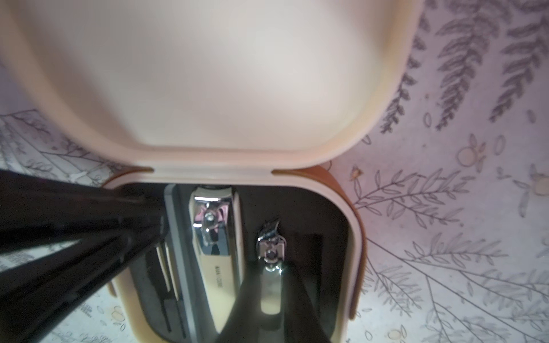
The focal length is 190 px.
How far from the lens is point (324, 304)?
9.4 cm

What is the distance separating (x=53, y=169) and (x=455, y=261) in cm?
19.9

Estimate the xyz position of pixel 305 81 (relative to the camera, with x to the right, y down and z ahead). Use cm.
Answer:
(1.2, -2.8, 6.7)

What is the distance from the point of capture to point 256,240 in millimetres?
91

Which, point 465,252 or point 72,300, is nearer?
point 72,300

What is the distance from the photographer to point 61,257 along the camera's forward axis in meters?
0.061

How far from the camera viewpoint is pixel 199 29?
6.1cm

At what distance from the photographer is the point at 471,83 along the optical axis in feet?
0.222

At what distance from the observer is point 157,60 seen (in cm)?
6.5

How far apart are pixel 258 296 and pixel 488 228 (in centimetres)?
10.4

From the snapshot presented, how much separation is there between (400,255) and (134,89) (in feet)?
0.432

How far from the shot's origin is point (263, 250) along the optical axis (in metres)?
0.090

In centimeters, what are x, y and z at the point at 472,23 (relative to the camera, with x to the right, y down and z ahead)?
(6.5, -4.4, 6.2)

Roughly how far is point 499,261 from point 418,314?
0.045 m

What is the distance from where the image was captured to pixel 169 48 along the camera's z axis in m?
0.064

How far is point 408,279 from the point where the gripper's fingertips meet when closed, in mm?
69

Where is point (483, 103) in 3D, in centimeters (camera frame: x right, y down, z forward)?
(7.7, -2.2, 6.9)

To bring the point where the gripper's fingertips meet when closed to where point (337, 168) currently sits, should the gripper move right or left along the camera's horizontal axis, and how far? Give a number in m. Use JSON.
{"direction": "right", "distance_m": 0.027}

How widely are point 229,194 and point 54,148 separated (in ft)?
0.283

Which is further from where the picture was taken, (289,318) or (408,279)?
(408,279)

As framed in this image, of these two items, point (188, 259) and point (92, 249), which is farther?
point (188, 259)

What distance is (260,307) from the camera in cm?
8.5

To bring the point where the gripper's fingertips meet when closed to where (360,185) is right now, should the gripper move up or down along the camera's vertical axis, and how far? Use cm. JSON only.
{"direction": "up", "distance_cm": 4.4}

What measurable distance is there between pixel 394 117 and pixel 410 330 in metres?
0.114

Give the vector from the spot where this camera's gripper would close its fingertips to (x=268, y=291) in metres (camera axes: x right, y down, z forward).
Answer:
(-0.002, 0.006, 0.001)
